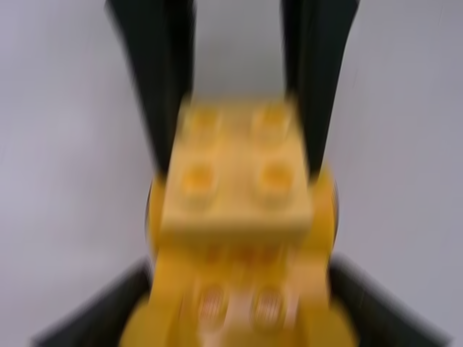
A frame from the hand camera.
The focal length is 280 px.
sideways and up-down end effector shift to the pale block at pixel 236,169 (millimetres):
left 1 and up 45
